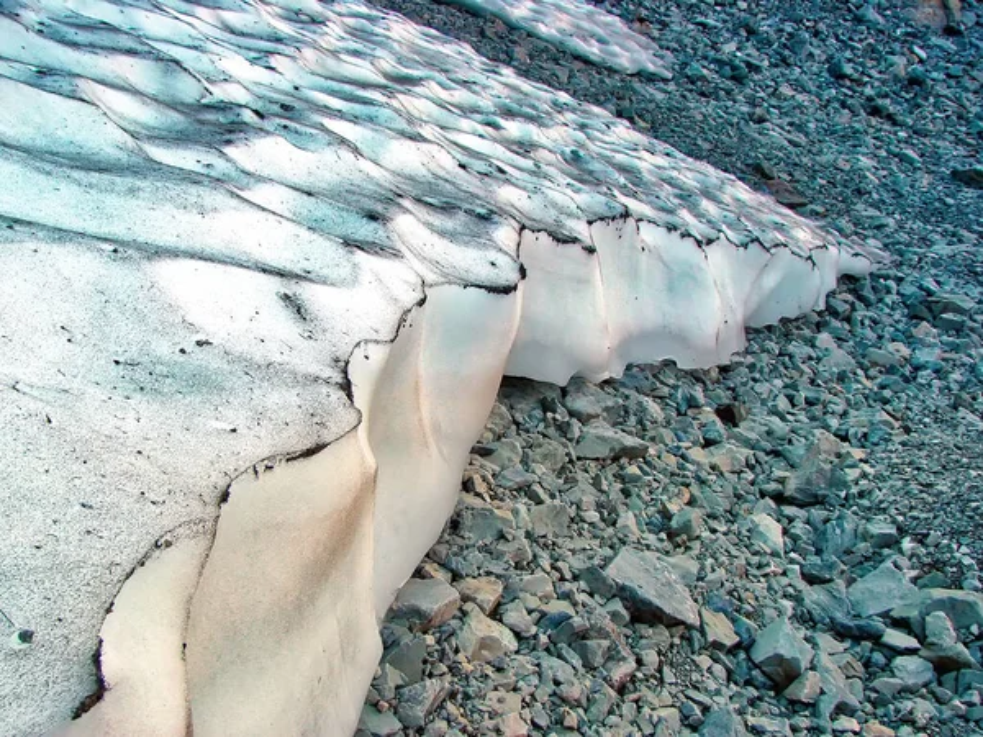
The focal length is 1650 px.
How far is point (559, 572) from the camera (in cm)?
500.0
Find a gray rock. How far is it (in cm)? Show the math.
Position in the image: (651, 588)
Endpoints: (615, 559), (697, 626)
Span in pixels = sqrt((697 - 615)**2 + (626 - 559)**2) = 106 px
True span ~ 32.0 cm
Depth = focal length * true span / span in pixels = 1650 * 32.0 / 106 = 498.1 cm
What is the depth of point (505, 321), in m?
5.29
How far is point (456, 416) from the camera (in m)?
5.10
